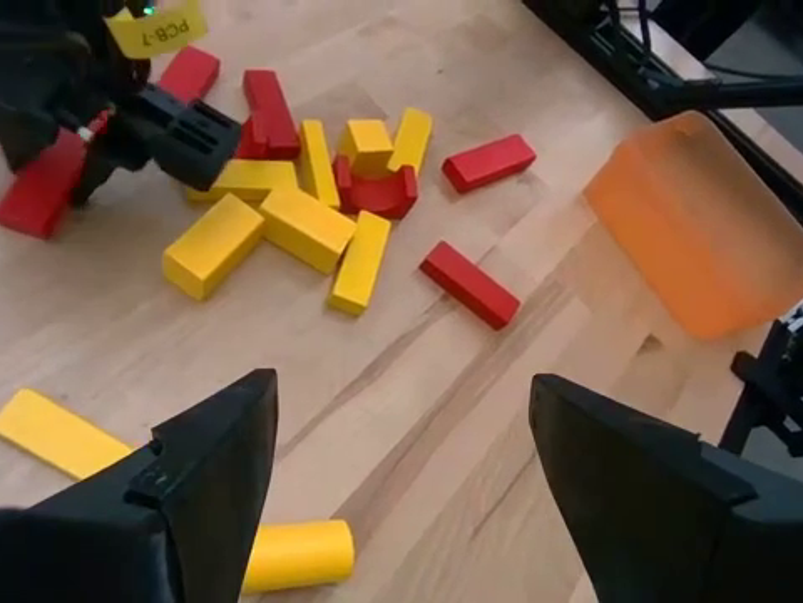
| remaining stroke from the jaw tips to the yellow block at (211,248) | 22.0 cm |
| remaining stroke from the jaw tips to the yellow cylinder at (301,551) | 11.5 cm |
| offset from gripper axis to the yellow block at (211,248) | left 9.5 cm and down 2.3 cm |
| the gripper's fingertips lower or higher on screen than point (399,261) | lower |
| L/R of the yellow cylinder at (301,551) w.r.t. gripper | left |
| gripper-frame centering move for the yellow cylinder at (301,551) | left 3.6 cm and down 15.2 cm |
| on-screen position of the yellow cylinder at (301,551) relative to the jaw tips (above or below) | below |
